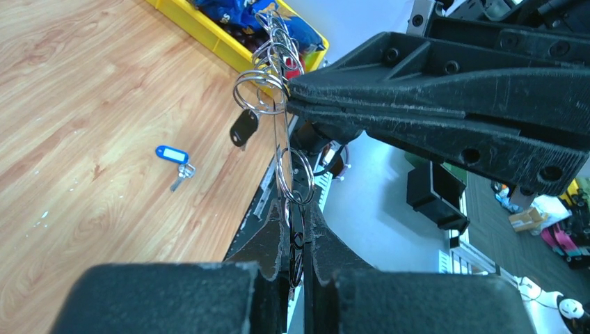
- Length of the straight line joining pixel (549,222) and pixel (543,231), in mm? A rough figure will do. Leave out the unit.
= 332
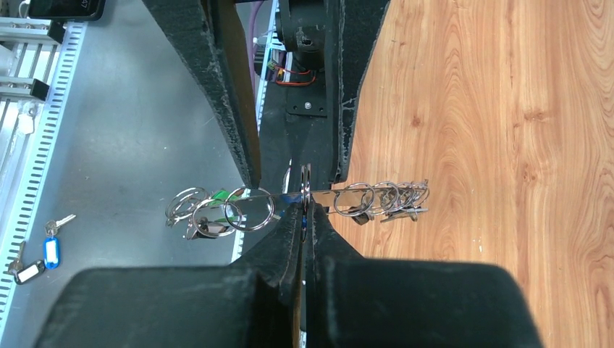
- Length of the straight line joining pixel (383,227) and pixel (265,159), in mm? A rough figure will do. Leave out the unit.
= 199
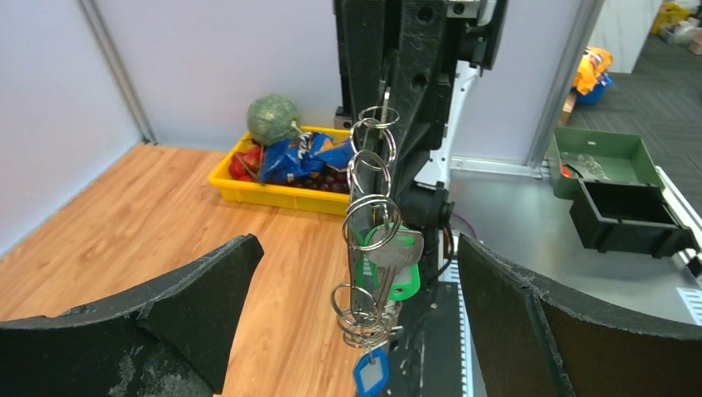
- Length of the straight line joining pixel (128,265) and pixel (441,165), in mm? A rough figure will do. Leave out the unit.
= 568
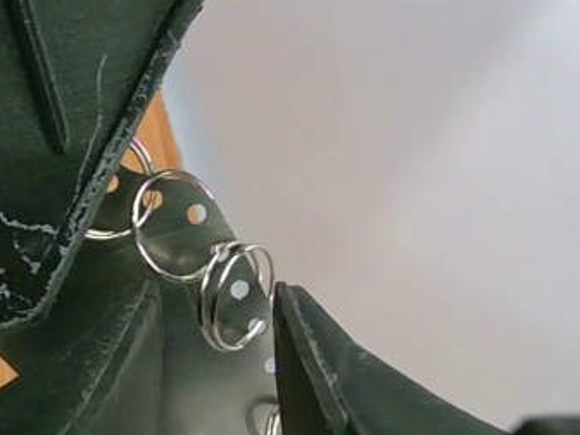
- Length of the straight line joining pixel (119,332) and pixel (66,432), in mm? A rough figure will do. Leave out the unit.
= 38
